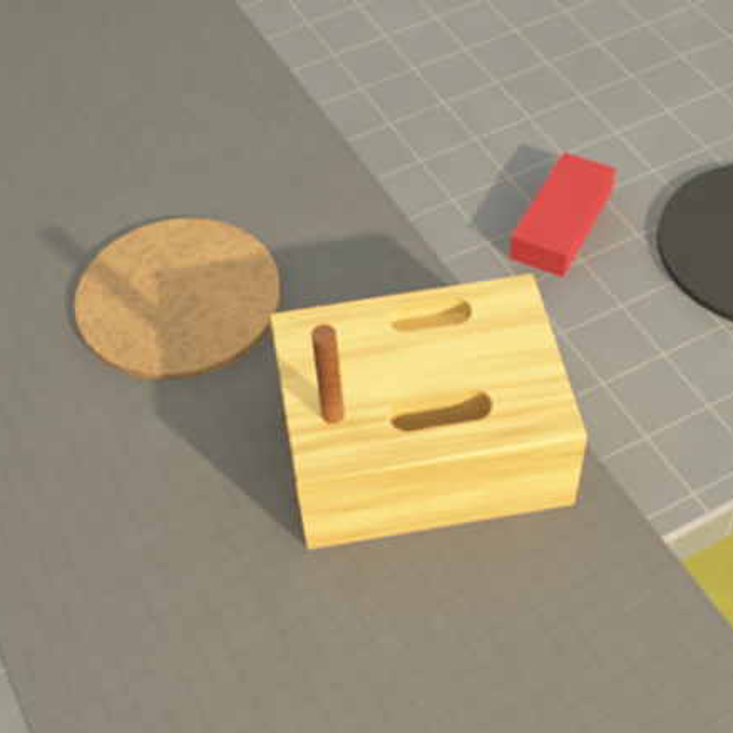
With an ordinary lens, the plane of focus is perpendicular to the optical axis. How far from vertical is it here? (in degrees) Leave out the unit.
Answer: 52
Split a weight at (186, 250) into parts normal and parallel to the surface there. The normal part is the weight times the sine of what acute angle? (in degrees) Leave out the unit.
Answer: 90
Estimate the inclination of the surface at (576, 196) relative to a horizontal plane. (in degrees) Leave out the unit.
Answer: 0
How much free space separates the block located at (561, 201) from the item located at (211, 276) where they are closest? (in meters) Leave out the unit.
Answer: 0.098
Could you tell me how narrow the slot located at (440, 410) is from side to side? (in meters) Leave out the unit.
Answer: 0.014
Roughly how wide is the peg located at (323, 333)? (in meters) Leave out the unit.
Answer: 0.008
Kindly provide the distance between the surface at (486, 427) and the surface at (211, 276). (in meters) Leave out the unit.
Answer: 0.157
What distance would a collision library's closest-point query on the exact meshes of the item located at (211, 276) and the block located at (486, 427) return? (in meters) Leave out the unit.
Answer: 0.022
